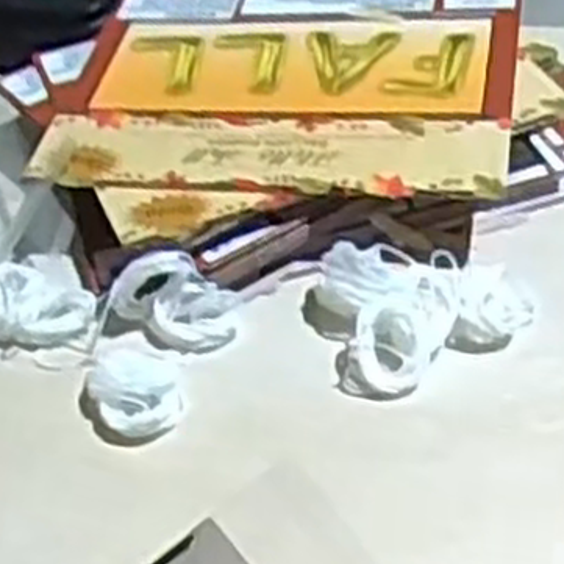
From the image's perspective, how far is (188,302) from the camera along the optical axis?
0.449 metres

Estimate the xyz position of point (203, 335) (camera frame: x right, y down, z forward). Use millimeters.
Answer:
(-29, 20, 440)

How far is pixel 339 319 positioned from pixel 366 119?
0.309 ft

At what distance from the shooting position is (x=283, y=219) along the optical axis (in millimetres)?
461

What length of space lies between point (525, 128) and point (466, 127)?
0.027 metres

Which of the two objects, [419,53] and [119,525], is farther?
[419,53]

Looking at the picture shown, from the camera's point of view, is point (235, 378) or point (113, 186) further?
point (113, 186)

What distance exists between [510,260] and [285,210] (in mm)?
87

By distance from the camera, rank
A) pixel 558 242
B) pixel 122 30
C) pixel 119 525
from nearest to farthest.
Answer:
pixel 119 525
pixel 558 242
pixel 122 30

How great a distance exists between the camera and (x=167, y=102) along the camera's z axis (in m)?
0.513

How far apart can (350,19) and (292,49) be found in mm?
34

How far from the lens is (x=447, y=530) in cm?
36.9

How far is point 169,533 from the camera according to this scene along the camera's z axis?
0.374m

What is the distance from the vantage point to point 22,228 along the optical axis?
19.90 inches

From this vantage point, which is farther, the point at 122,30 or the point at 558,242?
the point at 122,30

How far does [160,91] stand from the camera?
0.519 metres

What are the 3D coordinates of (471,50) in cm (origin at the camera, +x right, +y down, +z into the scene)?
(8.0, -9.7, 52.0)

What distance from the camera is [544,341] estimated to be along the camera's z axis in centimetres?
42.7

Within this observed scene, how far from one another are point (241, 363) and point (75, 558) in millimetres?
98

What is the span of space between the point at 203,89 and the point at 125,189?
0.229ft

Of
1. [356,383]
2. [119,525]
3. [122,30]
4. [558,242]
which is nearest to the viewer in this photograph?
[119,525]

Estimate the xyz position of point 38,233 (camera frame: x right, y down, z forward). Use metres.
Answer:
(-0.101, -0.020, 0.501)

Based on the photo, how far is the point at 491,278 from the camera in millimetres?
440
